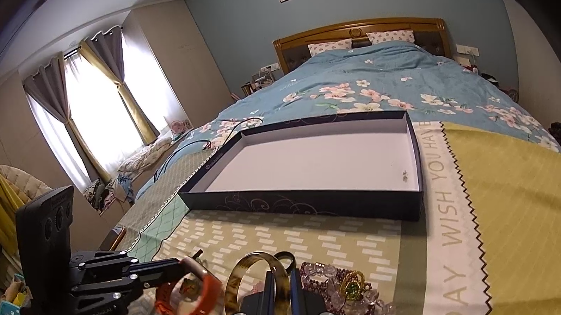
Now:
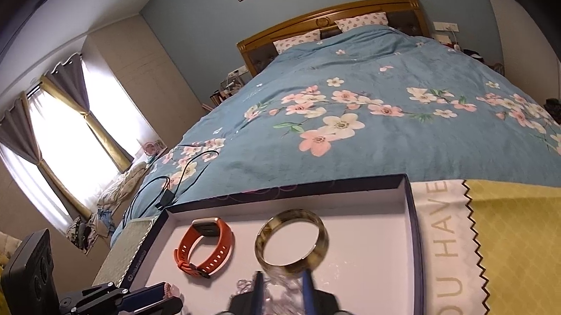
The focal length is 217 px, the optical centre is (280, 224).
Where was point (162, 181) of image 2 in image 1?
[202, 143]
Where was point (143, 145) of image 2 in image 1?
[170, 123]
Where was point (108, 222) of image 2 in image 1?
[127, 188]
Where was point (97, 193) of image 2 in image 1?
[119, 160]
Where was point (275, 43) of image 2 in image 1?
[309, 46]
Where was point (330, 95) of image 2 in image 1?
[359, 91]
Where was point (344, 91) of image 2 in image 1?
[369, 90]
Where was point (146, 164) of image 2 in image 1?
[172, 140]
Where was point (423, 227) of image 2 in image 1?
[417, 138]
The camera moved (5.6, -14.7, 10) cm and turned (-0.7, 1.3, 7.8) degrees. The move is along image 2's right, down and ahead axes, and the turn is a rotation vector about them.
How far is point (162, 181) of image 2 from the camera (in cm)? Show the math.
Same point in image 1: (202, 143)
Lens distortion: too large to triangulate
Depth by eye ≈ 75.5 cm
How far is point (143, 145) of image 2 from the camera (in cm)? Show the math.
Same point in image 1: (170, 123)
Lens distortion: too large to triangulate
Depth by eye ≈ 210.9 cm
